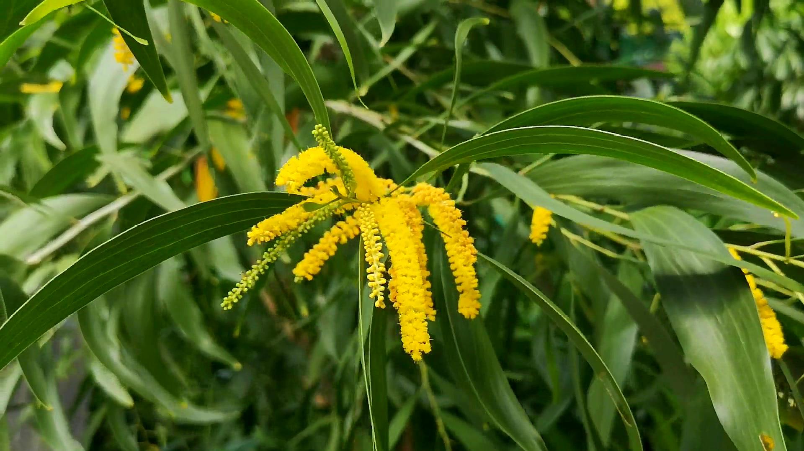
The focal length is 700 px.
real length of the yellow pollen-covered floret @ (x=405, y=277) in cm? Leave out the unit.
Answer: 6.5
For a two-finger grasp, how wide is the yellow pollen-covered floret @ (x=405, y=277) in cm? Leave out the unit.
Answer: 1.2
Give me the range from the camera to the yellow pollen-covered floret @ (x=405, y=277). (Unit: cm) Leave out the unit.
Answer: 27.4
